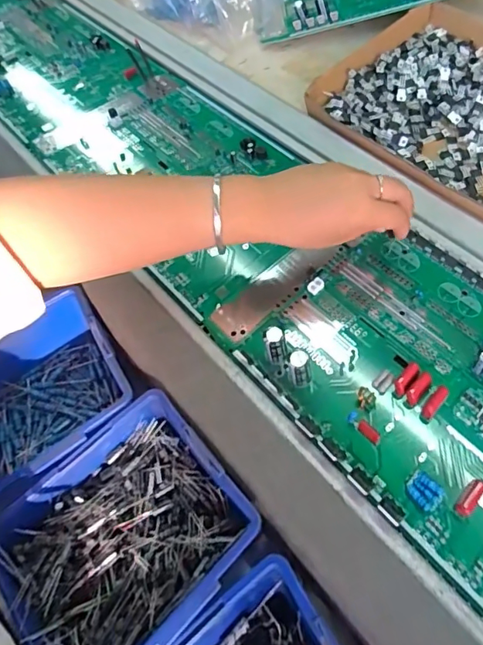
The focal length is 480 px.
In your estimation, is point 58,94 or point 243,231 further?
point 58,94

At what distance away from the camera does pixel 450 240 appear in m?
0.39

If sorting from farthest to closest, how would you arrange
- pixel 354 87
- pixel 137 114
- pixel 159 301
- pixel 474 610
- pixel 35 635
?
pixel 137 114 > pixel 354 87 > pixel 159 301 > pixel 35 635 > pixel 474 610

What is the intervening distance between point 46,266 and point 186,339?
4.30 inches

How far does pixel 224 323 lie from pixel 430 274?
0.573ft

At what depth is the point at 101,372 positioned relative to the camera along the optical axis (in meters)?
0.44

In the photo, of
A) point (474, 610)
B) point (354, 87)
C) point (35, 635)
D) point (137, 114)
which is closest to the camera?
point (474, 610)

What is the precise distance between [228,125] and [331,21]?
206 mm

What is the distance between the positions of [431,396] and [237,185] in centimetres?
20.0

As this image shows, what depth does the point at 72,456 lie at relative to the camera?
1.170 feet

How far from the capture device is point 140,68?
588 millimetres

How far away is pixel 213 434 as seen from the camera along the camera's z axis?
34.9 centimetres

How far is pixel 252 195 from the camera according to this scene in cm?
34.0

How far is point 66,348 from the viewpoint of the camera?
0.46 m

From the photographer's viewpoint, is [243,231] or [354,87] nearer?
[243,231]

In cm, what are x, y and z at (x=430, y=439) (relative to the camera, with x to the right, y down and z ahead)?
(12.8, 7.6, 33.2)

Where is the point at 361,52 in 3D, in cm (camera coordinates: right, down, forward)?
(13.8, -31.4, 50.2)

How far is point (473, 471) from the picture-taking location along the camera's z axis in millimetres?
319

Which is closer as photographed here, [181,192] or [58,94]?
[181,192]

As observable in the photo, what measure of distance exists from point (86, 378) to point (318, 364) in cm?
19.4

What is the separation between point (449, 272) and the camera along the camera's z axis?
38.6 centimetres

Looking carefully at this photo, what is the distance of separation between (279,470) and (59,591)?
0.14 meters

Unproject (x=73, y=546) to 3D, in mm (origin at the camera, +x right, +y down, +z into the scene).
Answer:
(-97, 128, 353)
